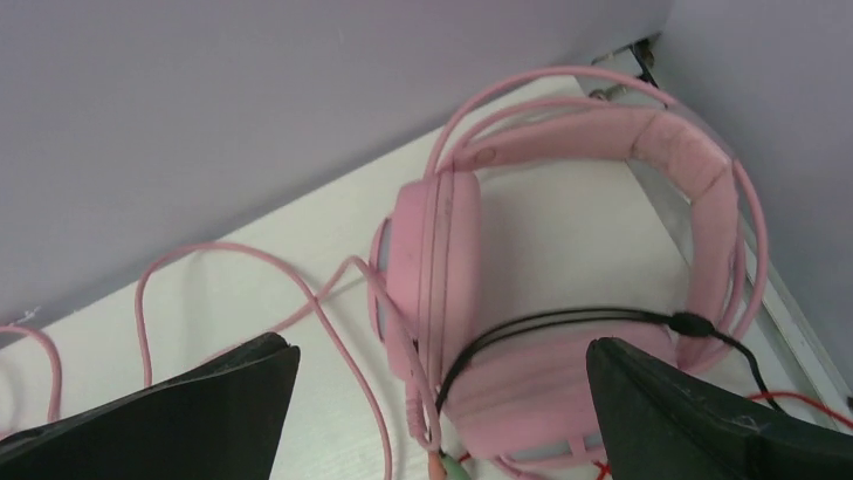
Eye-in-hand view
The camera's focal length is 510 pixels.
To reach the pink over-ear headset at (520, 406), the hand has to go right.
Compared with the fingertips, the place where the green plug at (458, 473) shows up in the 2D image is lower.
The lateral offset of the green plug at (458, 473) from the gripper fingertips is 0.8 cm right.
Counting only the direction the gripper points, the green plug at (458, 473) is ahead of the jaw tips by 1.6 cm.
